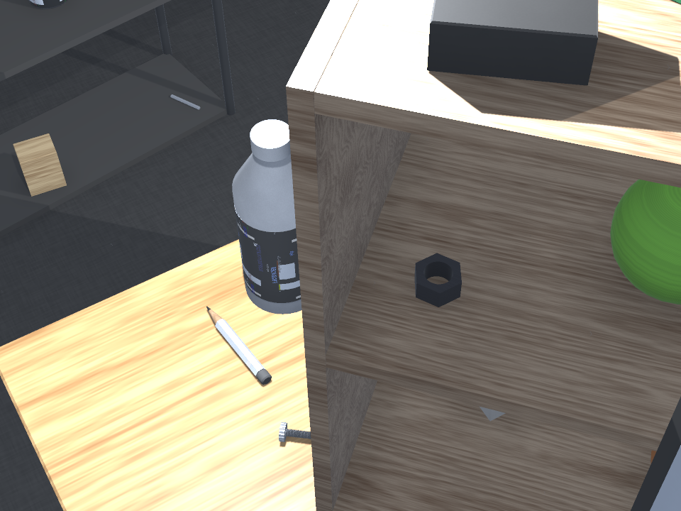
- I want to know how far the bolt at (x=291, y=433) is from the camera. (in mm)
- 766 mm
- I want to know how far the bottle at (x=268, y=220) is from the camera. (in mm)
- 760 mm
- I want to know how far the nut at (x=439, y=270) is from the camera. (in mm)
- 606 mm
- I want to know how far the surface at (x=648, y=59) is from the camera. (in mm)
- 439 mm
- I want to know how far the surface at (x=464, y=431) is from the camera. (in mm)
- 762 mm
- I want to know how far the surface at (x=303, y=454) is from the camera. (in mm)
- 765 mm
